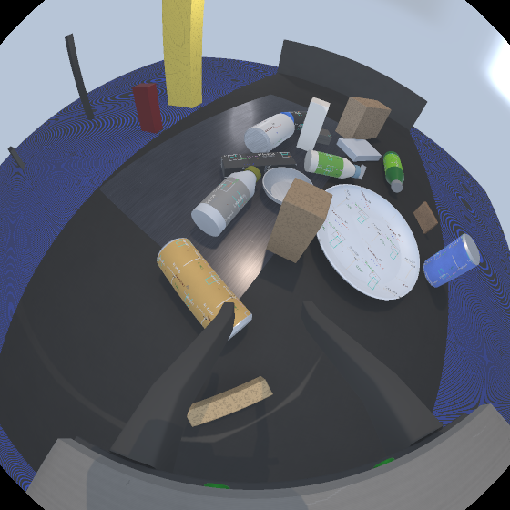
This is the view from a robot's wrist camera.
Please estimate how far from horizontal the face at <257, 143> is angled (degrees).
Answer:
Roughly 90 deg
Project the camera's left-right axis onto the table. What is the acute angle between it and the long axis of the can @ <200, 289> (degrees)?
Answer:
Roughly 48 deg
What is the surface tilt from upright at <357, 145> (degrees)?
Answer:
Roughly 90 deg
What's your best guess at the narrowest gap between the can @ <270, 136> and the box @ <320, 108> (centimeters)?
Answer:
Roughly 1.7 centimetres
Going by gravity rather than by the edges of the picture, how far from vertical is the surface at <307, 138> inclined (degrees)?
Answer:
Roughly 0 deg
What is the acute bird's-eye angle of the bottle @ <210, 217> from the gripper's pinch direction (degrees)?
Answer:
Roughly 59 deg
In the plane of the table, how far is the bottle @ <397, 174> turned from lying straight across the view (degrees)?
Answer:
Roughly 68 deg
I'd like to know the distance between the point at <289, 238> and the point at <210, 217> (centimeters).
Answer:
Roughly 10.5 centimetres
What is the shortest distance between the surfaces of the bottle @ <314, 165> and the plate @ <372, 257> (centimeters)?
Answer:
Roughly 3.3 centimetres
